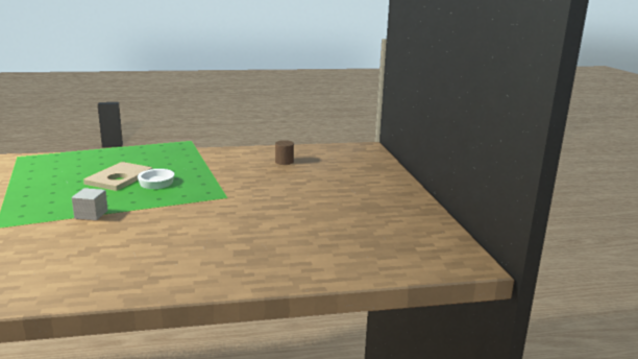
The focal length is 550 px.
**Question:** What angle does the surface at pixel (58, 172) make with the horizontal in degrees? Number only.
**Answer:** 0

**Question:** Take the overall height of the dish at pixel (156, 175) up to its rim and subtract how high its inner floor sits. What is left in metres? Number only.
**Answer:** 0.011

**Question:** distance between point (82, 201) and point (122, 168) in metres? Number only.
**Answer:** 0.186

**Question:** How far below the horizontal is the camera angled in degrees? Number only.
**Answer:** 22

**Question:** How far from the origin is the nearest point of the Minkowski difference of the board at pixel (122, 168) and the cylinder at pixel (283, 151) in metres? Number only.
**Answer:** 0.221

